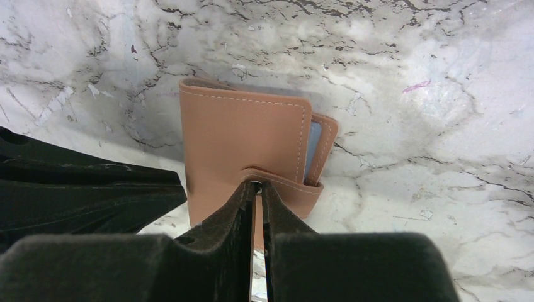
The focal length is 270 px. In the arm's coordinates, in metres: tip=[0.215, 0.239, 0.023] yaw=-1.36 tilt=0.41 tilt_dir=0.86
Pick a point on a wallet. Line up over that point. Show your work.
Wallet: at (258, 138)
Where the gripper would land: (268, 167)
Gap right in the image ~ 0.000 m
Gap up in the image ~ 0.028 m
Image right, in the arm's axes = (cos(yaw), sin(yaw)) = (cos(-1.36), sin(-1.36)) = (0.209, -0.978)
Image up, in the arm's axes = (-sin(yaw), cos(yaw)) = (0.978, 0.209)
Move = gap right * image right + gap up * image up = 0.000 * (0.209, -0.978) + 0.028 * (0.978, 0.209) = (0.027, 0.006) m
Goal = tip + move = (0.215, 0.239) + (0.027, 0.006) = (0.242, 0.245) m
Length of the move = sqrt(0.027**2 + 0.006**2) = 0.028 m
Lined up to begin with (within 0.02 m)? 0.028 >= 0.02, so no
